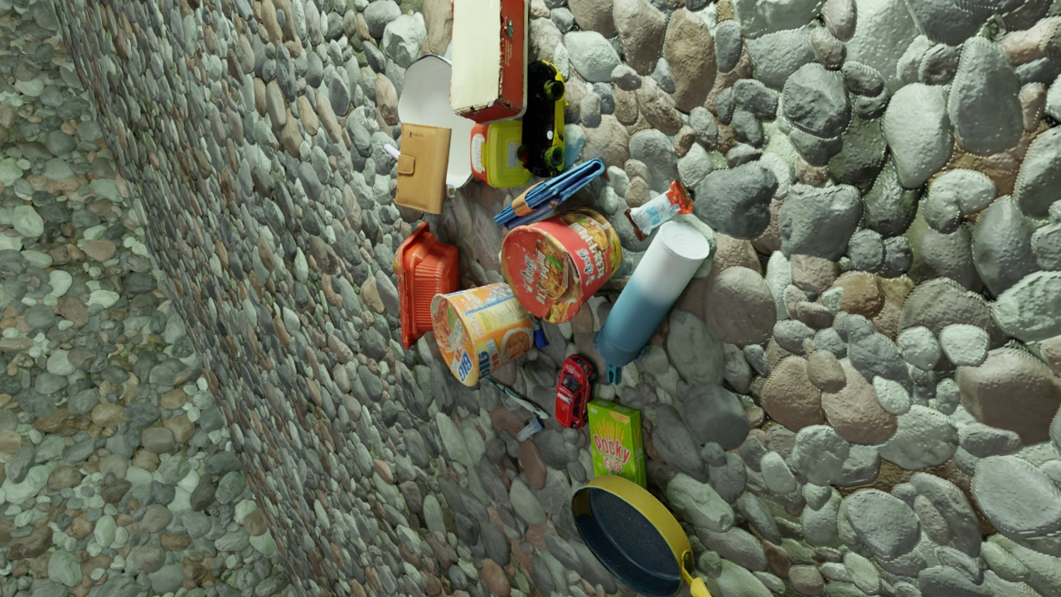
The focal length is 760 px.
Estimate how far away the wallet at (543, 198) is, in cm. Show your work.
Endpoints: (507, 229), (595, 158)
Real span ~ 14.9 cm
Span in pixels = sqrt((595 - 507)**2 + (229 - 158)**2) = 113 px
Depth = focal length * real span / span in pixels = 760 * 14.9 / 113 = 100.2 cm
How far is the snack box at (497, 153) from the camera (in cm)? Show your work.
Endpoints: (501, 121), (501, 188)
Real span ~ 9.5 cm
Span in pixels = 188 - 121 = 67 px
Depth = focal length * real span / span in pixels = 760 * 9.5 / 67 = 107.8 cm
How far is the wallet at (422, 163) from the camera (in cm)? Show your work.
Endpoints: (425, 125), (417, 210)
Real span ~ 13.2 cm
Span in pixels = sqrt((425 - 417)**2 + (210 - 125)**2) = 85 px
Depth = focal length * real span / span in pixels = 760 * 13.2 / 85 = 118.0 cm
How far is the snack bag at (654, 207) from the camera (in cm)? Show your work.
Endpoints: (631, 225), (688, 193)
Real span ~ 7.9 cm
Span in pixels = sqrt((688 - 631)**2 + (225 - 193)**2) = 65 px
Depth = focal length * real span / span in pixels = 760 * 7.9 / 65 = 92.4 cm
